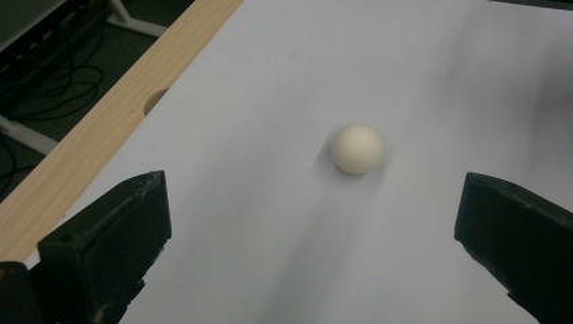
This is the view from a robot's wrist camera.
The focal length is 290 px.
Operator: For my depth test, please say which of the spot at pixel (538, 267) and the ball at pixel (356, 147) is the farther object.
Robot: The ball at pixel (356, 147).
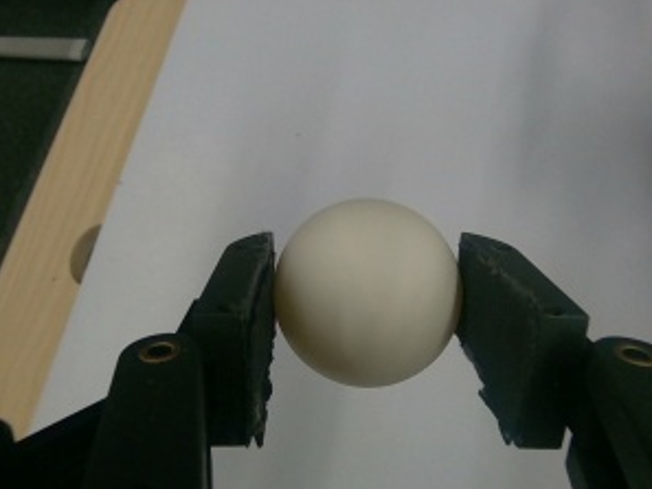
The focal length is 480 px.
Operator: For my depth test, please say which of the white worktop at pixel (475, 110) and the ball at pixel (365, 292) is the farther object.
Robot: The white worktop.
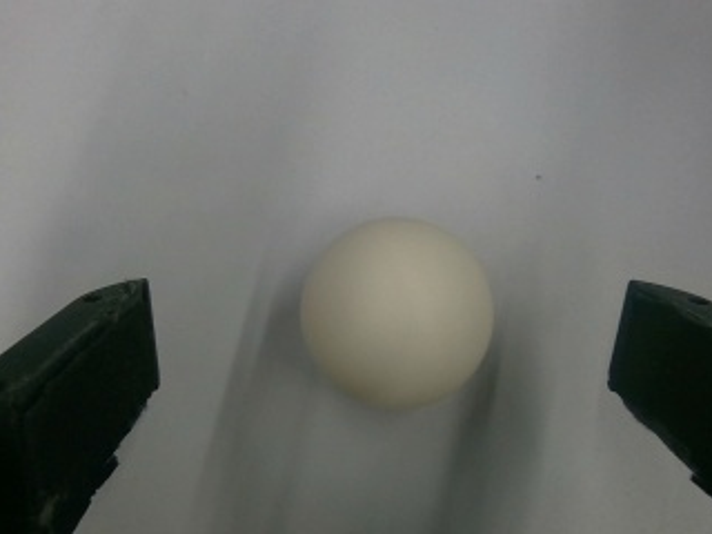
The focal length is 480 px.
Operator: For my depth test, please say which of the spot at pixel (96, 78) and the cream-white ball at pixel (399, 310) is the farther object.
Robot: The spot at pixel (96, 78).
